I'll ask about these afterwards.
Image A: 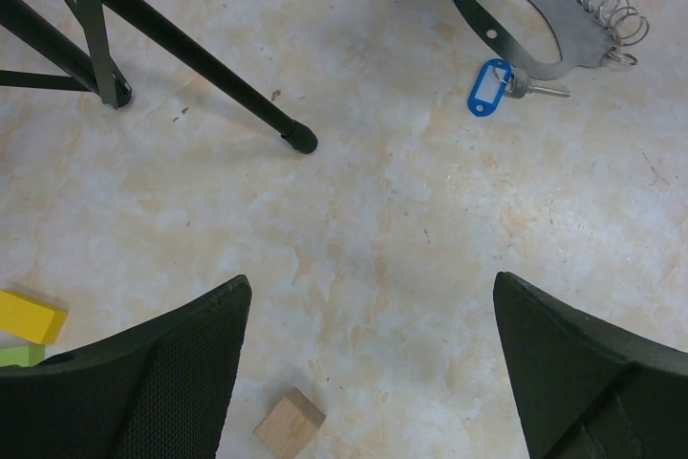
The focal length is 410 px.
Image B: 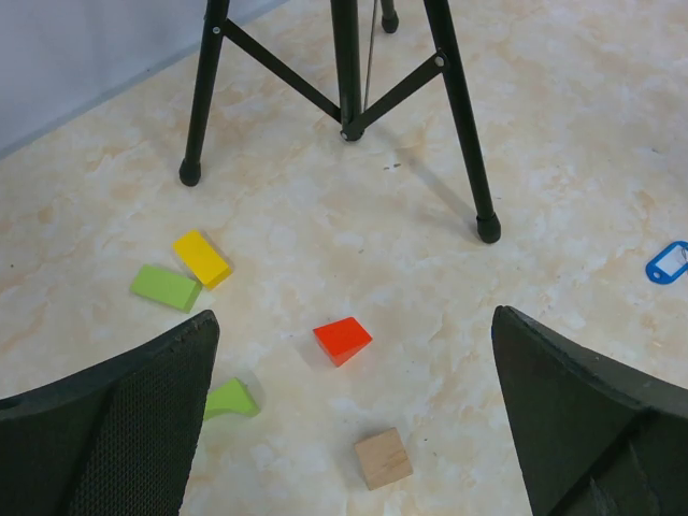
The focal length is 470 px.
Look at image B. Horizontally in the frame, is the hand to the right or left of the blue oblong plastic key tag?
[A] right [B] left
B
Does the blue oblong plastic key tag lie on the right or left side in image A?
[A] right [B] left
A
